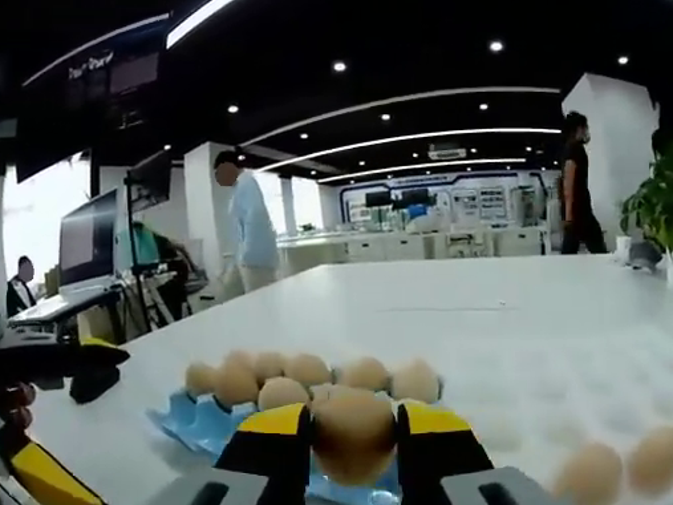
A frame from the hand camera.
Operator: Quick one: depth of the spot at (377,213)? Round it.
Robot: About 6.0 m.
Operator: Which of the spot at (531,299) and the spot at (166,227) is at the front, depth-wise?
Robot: The spot at (531,299).
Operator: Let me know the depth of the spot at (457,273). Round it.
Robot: About 0.8 m.
